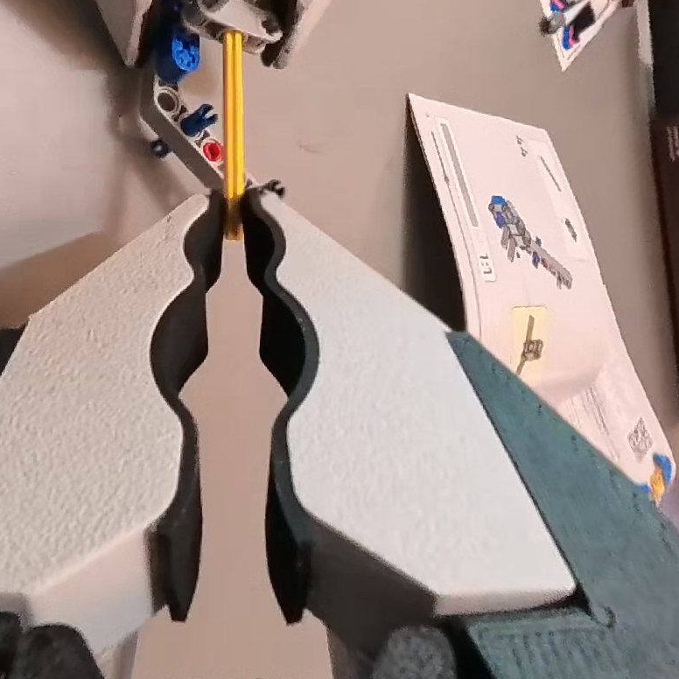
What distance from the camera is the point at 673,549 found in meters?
0.08

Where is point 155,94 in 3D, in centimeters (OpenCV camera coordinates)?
(-4.4, -5.8, 15.5)

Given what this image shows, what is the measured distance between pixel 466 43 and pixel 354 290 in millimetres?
211

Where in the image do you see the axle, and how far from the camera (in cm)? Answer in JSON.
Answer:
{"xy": [233, 120], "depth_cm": 14.7}

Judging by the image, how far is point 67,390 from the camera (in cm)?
8.2

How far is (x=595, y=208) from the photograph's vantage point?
1.214 ft

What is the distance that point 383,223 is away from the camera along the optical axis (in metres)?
0.24

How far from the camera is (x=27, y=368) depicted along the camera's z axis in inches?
3.30

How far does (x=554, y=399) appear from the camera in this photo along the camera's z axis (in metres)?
0.31

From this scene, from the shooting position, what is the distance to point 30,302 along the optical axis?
15.1 centimetres

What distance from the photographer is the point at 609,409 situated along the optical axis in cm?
37.7

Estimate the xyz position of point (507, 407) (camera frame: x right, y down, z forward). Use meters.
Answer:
(0.019, 0.007, 0.088)
